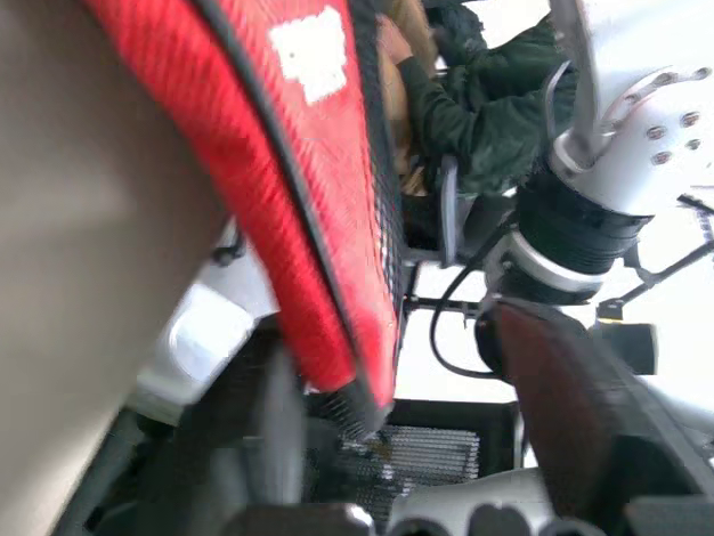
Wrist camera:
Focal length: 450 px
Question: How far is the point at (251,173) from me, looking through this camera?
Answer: 2.5 in

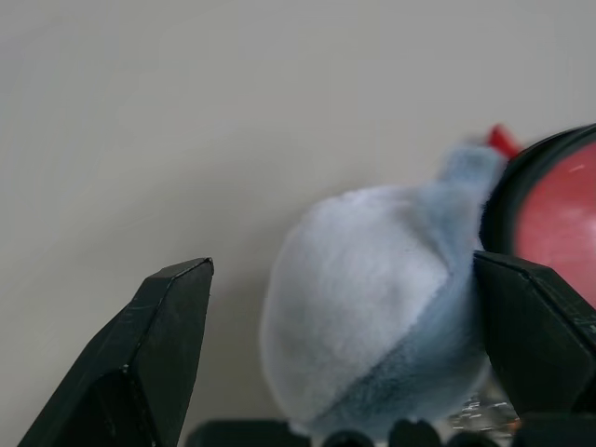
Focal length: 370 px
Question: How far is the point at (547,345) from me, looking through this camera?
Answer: 2.6 in

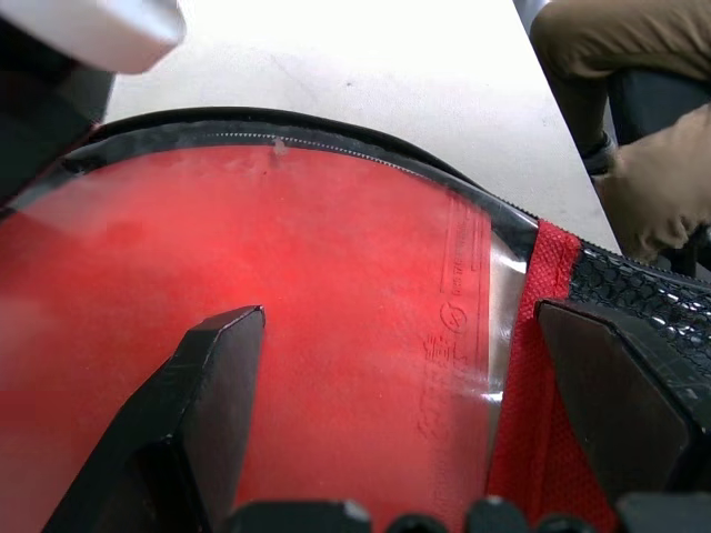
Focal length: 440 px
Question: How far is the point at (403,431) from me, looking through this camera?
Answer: 3.8 in

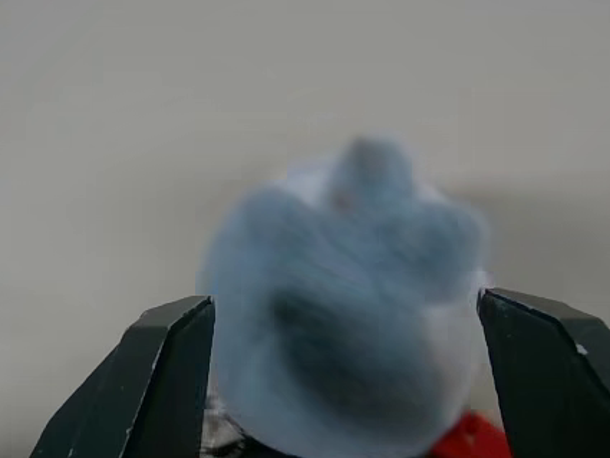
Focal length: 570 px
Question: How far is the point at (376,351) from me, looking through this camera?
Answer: 4.6 in

